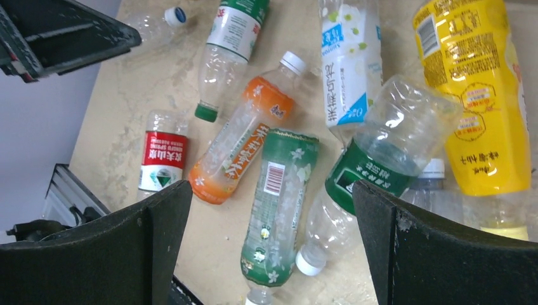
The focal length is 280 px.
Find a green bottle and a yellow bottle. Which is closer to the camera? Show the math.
Green bottle: pixel (282, 159), depth ≈ 29.6 cm
Yellow bottle: pixel (479, 83), depth ≈ 21.3 cm
Comparison: 21.3 < 29.6
Closer: yellow bottle
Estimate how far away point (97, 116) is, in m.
0.62
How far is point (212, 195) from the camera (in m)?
0.35
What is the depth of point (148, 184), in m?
0.41
